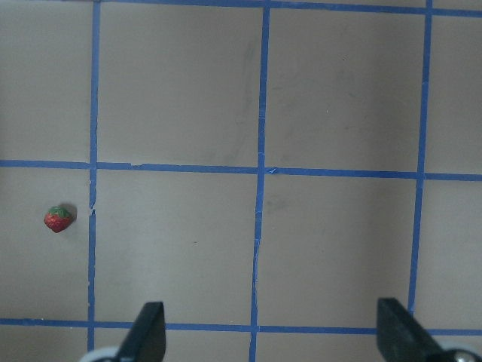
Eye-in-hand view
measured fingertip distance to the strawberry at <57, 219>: 416 millimetres
